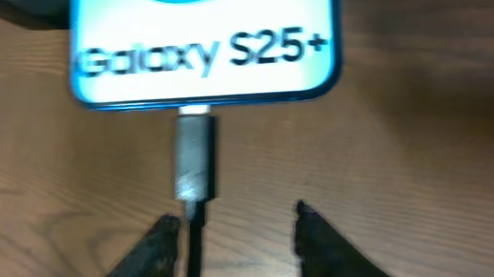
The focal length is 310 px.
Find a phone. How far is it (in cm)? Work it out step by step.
Location: (205, 28)
Edges: (72, 31), (339, 31)
Apparent span = 339 − 72 = 267 px
Real span ≈ 7.1 cm
Distance from the camera = focal length × real span / apparent span = 310 × 7.1 / 267 = 8.2 cm
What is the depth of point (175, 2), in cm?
8.1
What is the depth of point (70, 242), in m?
0.376
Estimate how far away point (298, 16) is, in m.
0.074
